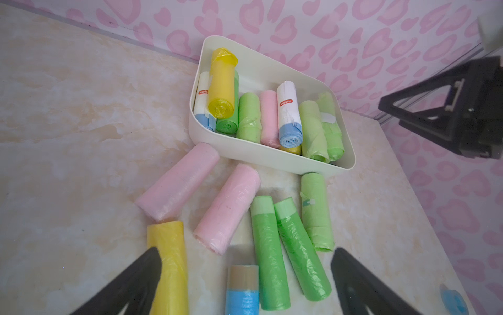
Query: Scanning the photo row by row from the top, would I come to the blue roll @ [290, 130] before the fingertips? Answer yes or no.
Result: Yes.
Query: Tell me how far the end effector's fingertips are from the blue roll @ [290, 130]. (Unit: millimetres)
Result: 270 mm, roughly.
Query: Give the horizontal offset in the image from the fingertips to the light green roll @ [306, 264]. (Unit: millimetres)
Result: Close to 95 mm to the right.
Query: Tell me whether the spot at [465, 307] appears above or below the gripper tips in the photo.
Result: The spot at [465, 307] appears below the gripper tips in the photo.
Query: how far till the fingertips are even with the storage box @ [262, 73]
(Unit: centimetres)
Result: Approx. 43.7 cm.
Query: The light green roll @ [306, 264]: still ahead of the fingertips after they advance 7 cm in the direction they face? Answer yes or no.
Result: Yes
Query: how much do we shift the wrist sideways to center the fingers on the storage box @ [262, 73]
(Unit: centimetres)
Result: Estimate: 4.4 cm to the right.
